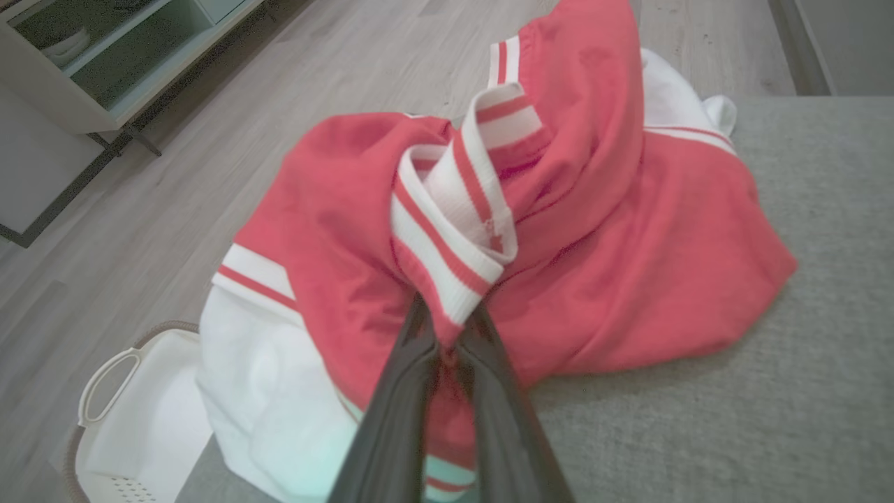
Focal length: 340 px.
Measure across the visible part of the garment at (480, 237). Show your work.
True size ≈ 21.1 cm
Edge pixels: (203, 346), (729, 140)
Size in pixels = √((729 − 203)² + (346 − 140)²) = 565 px
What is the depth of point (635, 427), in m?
0.09
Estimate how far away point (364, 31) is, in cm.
126.9
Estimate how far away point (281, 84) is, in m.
1.22
